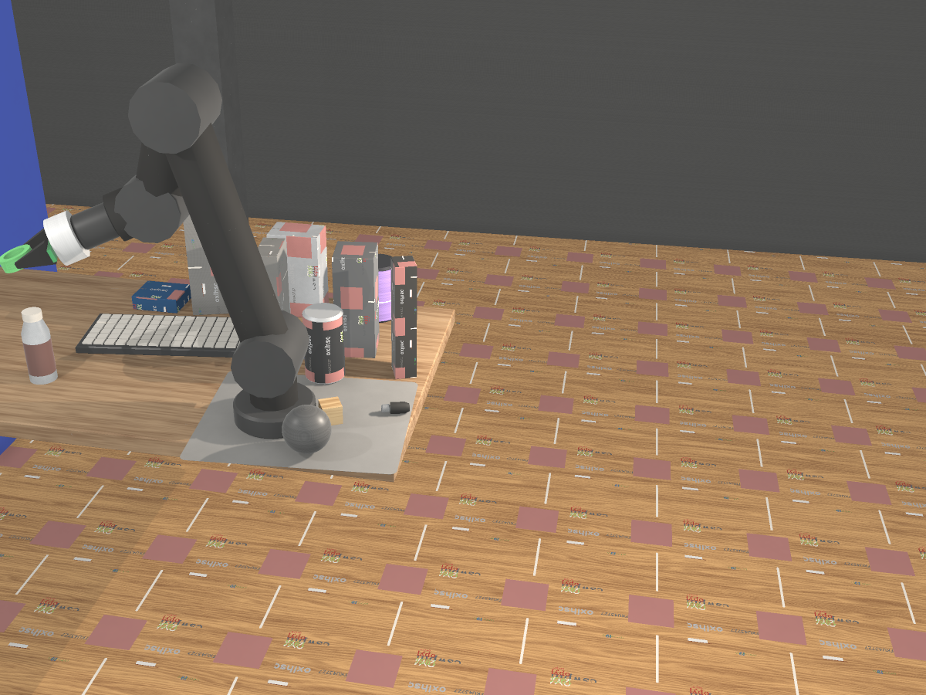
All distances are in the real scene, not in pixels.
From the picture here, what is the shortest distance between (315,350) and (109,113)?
130.64 inches

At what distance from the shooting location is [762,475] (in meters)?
3.031

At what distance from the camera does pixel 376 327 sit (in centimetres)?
181.0

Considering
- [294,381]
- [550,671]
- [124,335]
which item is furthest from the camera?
[550,671]

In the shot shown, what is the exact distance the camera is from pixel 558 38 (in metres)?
4.199

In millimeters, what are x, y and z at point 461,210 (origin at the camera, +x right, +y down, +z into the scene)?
(-5, -599, 4587)

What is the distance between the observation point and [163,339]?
1.818 metres

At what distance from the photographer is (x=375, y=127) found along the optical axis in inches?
175.52

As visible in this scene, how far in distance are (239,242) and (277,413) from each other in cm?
27.2

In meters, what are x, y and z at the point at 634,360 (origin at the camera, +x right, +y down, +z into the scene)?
(0.594, 0.044, 3.626)

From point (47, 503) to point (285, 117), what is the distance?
2198mm

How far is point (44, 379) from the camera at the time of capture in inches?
67.05

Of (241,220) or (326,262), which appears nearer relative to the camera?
(241,220)

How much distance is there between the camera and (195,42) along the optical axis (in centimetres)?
258.1

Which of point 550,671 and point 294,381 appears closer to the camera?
point 294,381

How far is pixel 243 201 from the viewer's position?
9.373ft

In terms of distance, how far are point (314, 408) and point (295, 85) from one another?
3.160 metres
